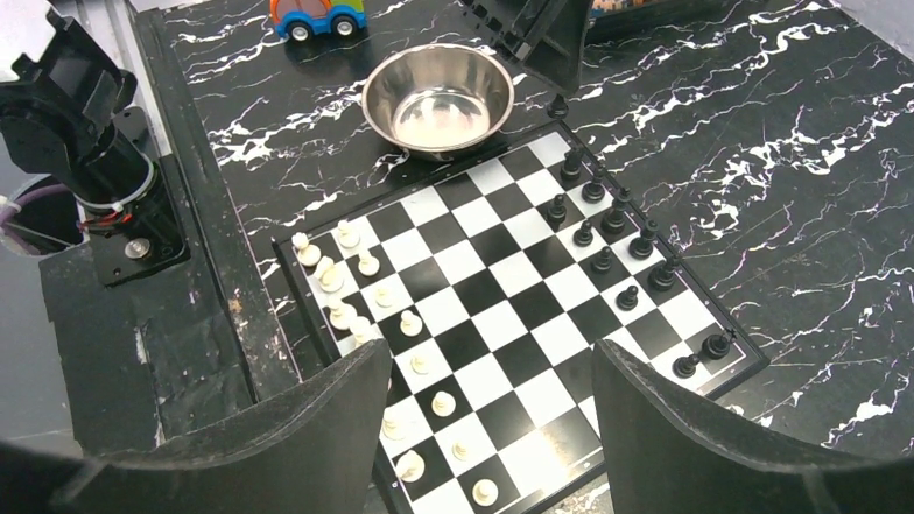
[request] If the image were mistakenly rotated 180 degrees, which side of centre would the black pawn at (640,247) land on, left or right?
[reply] left
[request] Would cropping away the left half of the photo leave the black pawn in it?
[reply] yes
